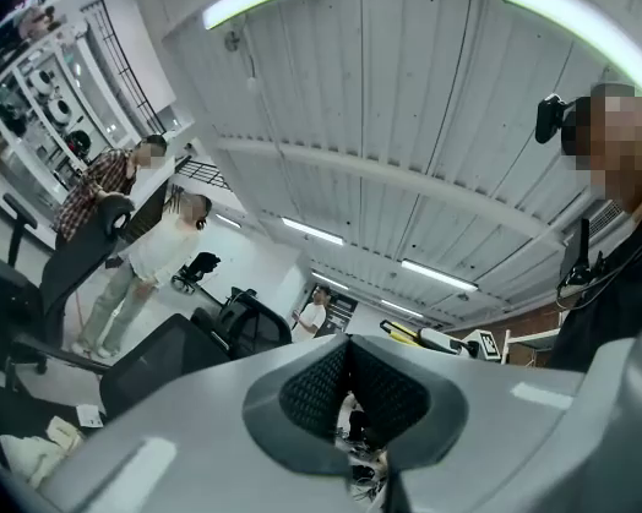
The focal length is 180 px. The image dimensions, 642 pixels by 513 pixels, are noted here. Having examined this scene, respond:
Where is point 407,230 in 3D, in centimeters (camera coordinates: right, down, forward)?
(126.8, -37.2, 251.6)

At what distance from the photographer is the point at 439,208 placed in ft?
6.12

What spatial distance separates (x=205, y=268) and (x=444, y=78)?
517.3 centimetres

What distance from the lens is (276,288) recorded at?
4.84 meters

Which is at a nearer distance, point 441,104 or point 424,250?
point 441,104

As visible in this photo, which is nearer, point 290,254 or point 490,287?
point 490,287

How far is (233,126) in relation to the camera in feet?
7.82

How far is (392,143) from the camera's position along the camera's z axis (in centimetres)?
152.1

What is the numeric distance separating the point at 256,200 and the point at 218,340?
415.5cm

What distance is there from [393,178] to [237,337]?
1.84 m

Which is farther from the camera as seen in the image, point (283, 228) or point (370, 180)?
point (283, 228)

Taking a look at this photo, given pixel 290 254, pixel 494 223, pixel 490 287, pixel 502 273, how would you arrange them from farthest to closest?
pixel 290 254
pixel 490 287
pixel 502 273
pixel 494 223

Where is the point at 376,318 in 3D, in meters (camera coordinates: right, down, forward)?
(1.729, 2.019, 5.592)

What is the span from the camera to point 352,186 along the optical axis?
7.665ft

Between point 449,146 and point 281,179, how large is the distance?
2.54 m

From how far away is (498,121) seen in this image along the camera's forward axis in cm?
80.0

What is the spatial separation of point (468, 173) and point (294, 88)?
193.9 centimetres

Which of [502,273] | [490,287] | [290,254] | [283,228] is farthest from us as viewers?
[290,254]

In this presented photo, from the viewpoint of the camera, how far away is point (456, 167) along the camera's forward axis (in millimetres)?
1335

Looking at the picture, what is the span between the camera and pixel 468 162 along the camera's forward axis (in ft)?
4.03

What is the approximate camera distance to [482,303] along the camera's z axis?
302.6cm

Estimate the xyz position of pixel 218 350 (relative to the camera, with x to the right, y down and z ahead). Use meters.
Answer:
(-0.297, 0.271, 0.484)

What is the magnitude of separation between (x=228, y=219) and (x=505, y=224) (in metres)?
6.64
